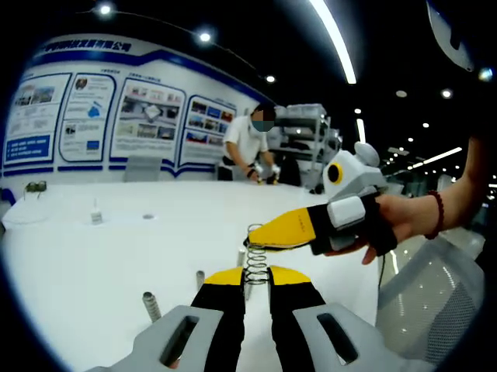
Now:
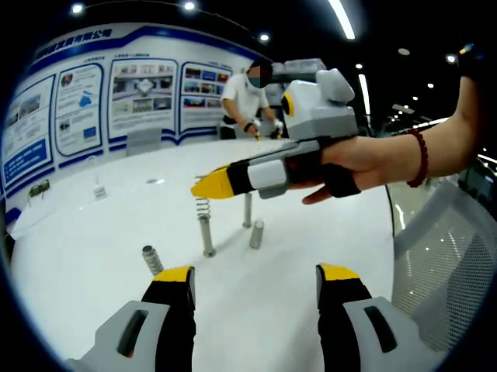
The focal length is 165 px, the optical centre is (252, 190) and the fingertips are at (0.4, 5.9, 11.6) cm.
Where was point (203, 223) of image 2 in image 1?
[199, 277]
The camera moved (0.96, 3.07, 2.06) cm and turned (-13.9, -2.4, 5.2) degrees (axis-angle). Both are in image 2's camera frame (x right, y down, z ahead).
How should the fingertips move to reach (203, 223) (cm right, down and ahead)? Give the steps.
In image 1: (199, 277)
Lens distortion: too large to triangulate
Estimated depth ≈ 18.3 cm
Right of the camera ≈ -5.7 cm
Down from the camera ≈ 3.9 cm
From the fingertips = (right, down, depth) - fingertips = (-5.7, 3.9, 18.3) - (0.4, 5.9, 11.6) = (-6.1, -2.0, 6.7) cm
Between the fingers? no
